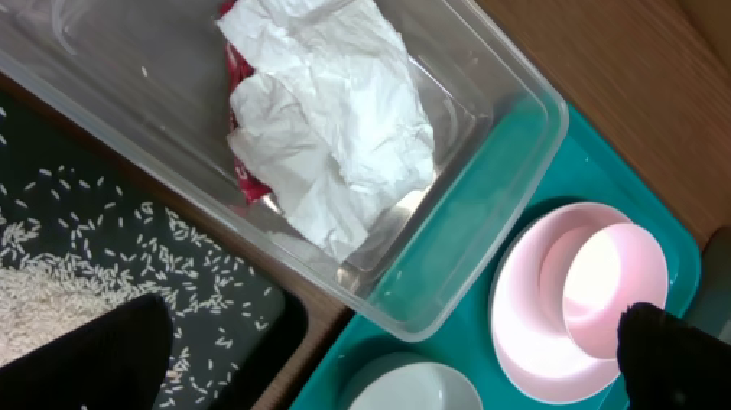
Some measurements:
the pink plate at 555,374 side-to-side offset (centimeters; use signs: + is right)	+15
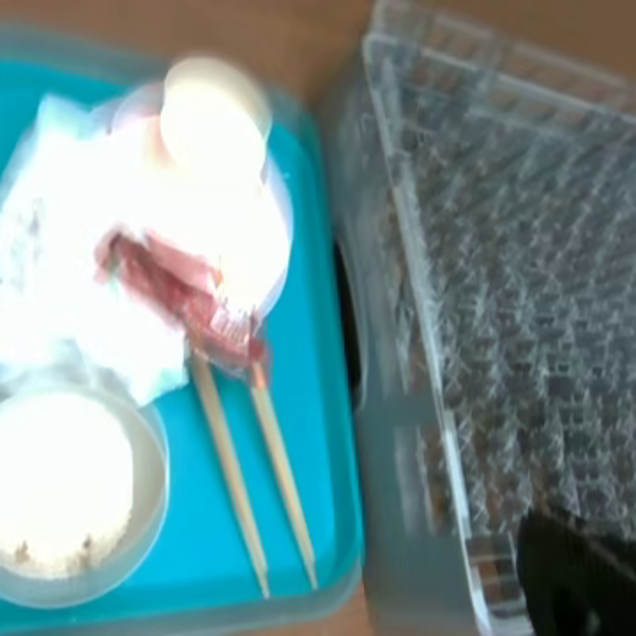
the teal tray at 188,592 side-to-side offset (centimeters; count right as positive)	-4
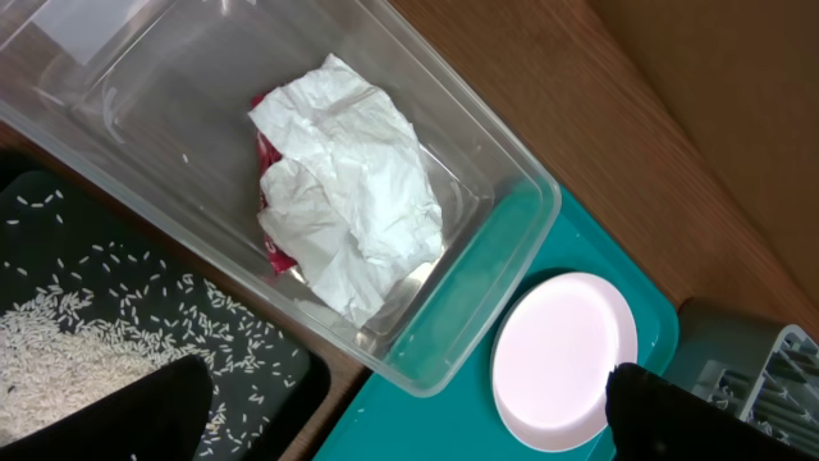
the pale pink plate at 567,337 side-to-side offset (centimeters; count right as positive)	+17
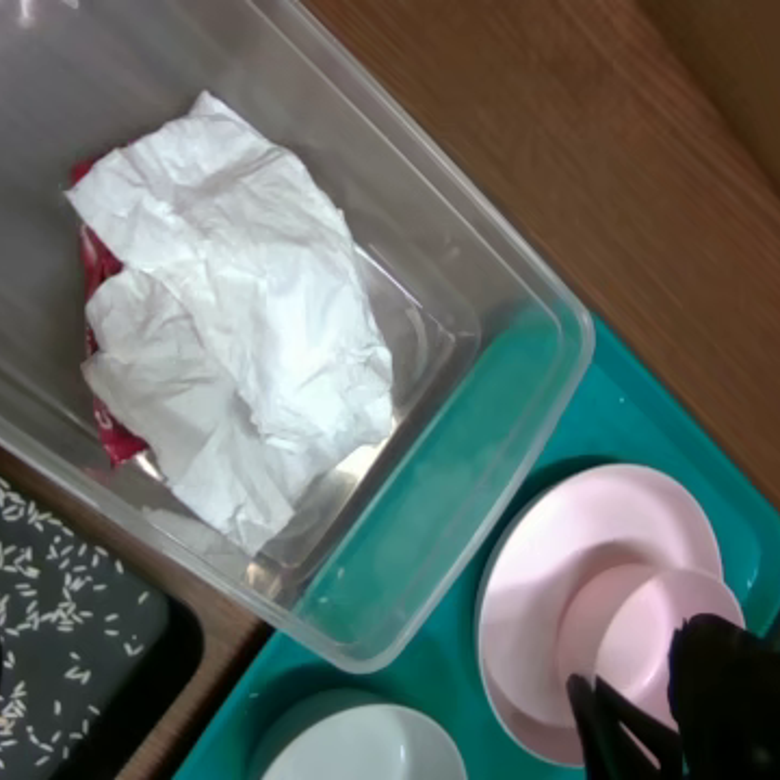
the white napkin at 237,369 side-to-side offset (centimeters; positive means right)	-4
